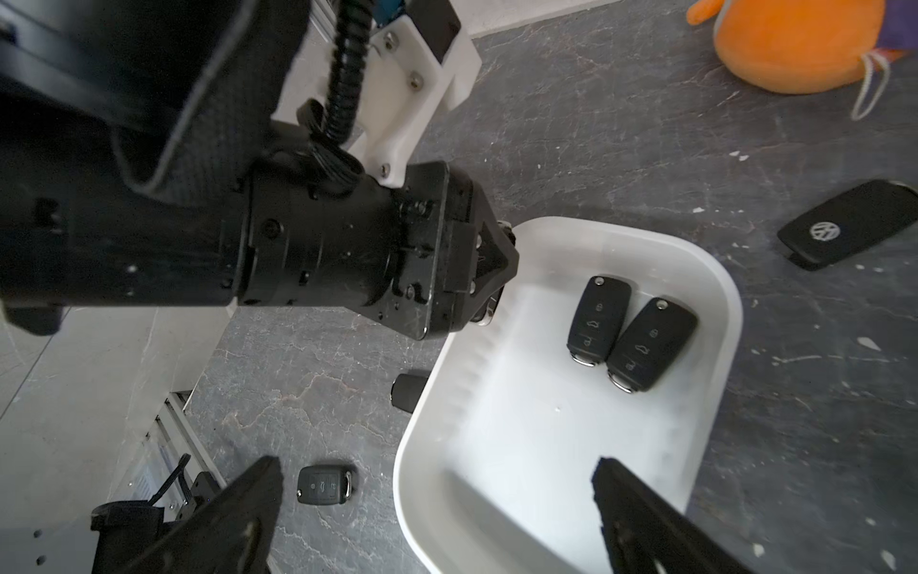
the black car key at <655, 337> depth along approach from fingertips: 13 centimetres
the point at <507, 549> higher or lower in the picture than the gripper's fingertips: lower
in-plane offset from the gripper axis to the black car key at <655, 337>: 15 centimetres to the right and 4 centimetres down
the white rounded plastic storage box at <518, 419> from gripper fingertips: 19 centimetres
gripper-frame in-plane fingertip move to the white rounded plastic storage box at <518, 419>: 6 centimetres to the right and 13 centimetres down
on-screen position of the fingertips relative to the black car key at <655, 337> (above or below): below
